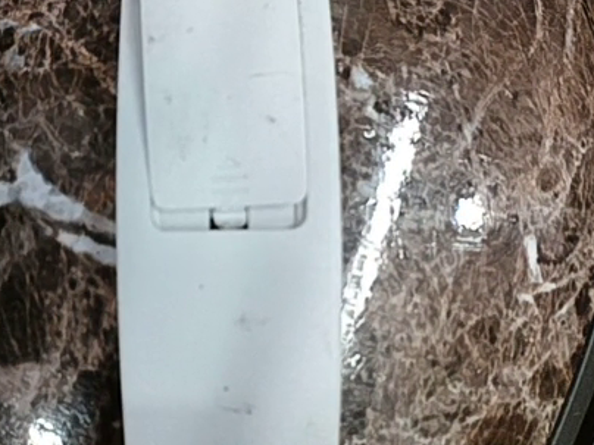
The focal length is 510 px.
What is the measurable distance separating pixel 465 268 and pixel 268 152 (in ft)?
0.18

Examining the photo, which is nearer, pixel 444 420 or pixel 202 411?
pixel 202 411

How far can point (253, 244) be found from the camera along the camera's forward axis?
7.6 cm

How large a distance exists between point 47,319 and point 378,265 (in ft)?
0.22

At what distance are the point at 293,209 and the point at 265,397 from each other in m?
0.03

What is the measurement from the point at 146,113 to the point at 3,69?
4.4 cm

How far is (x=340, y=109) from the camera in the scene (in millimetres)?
102

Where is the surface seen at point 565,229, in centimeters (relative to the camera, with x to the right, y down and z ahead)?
(6.6, 0.2, 11.3)

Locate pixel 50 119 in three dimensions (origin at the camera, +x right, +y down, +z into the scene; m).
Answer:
(-0.048, -0.021, 0.090)

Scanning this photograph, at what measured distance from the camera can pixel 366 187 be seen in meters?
0.10

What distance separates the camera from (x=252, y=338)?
0.07m

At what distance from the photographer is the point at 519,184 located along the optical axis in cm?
11.1

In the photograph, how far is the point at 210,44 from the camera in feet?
0.24

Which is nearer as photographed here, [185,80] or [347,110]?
[185,80]

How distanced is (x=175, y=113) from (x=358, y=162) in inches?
1.69

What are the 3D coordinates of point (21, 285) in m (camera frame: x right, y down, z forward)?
(-0.054, 0.013, 0.088)

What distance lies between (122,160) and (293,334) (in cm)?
3.8

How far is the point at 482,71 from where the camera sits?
0.11 metres

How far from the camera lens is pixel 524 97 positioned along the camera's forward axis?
11.2 cm

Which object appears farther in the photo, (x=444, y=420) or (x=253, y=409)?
(x=444, y=420)

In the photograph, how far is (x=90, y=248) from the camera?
0.09 meters
